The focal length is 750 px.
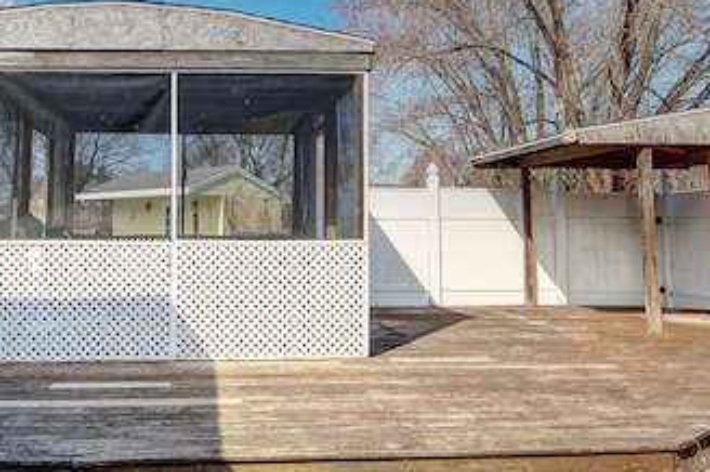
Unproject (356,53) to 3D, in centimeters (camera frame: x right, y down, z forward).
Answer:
(0, -146, 590)

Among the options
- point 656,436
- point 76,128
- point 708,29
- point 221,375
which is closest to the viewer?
point 656,436

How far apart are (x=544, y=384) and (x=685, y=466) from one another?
1236mm

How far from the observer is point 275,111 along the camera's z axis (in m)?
6.56

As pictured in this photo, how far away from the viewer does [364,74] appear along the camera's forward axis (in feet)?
19.7

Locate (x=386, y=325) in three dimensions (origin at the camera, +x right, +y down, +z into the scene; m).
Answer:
(0.30, 0.93, 8.18)

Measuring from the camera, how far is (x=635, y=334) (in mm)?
8027

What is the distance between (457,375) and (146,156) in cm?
307

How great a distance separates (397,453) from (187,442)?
3.33 ft

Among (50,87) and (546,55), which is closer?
(50,87)

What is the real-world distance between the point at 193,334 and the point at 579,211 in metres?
6.32

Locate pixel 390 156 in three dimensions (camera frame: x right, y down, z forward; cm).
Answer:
(70, -167, 1583)

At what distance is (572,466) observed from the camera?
13.2 feet

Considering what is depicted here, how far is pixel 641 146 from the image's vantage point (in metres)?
7.69

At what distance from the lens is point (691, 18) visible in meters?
11.7

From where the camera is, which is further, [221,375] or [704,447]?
[221,375]

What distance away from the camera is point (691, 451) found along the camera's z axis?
431 cm

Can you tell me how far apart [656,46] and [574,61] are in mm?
1169

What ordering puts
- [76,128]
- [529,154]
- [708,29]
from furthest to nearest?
1. [708,29]
2. [529,154]
3. [76,128]

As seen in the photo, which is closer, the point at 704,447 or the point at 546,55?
the point at 704,447

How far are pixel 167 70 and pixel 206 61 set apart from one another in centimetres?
32

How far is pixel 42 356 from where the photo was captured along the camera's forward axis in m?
5.64

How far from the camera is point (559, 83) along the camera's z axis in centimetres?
1245
